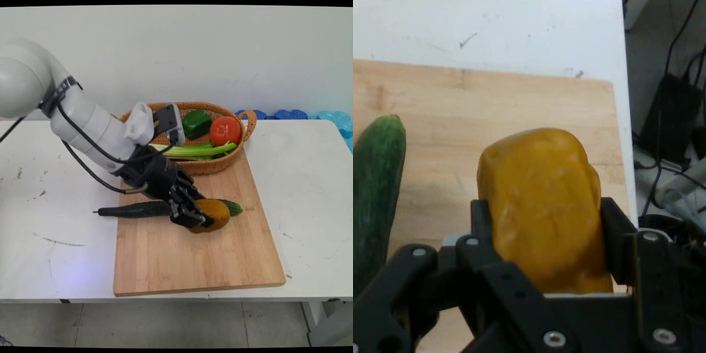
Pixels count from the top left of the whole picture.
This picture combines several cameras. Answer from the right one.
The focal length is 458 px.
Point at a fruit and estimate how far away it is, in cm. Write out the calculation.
Pixel: (544, 198)
Edge pixels: (492, 220), (600, 207)
Size in pixels = √((600 - 492)² + (220 - 207)²) = 109 px
Actual size ≈ 4.4 cm
Distance = focal length · actual size / size in pixels = 458 · 4.4 / 109 = 18.5 cm
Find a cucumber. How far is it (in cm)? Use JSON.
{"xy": [364, 209], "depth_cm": 27.9}
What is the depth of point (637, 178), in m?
1.05
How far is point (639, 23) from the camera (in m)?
1.29
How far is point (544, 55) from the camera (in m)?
0.41
